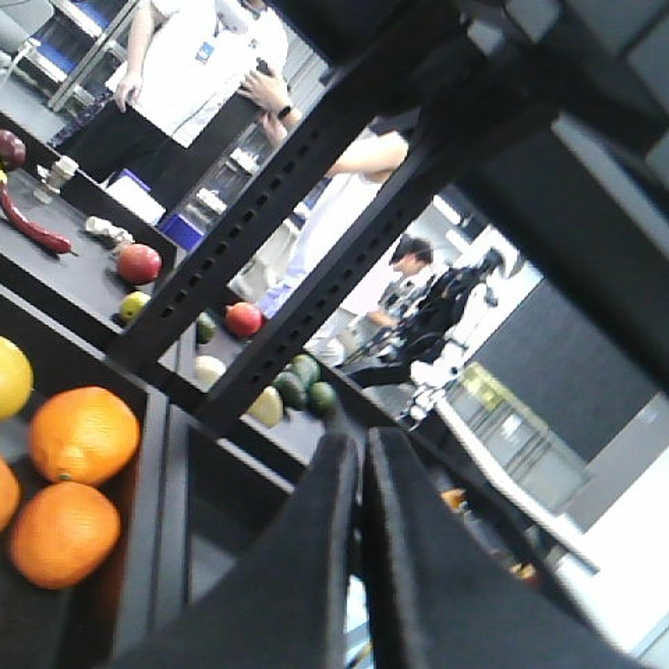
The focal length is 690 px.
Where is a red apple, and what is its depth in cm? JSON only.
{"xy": [137, 258], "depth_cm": 130.5}
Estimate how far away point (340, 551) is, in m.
0.089
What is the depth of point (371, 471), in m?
0.114
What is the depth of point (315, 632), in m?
0.066
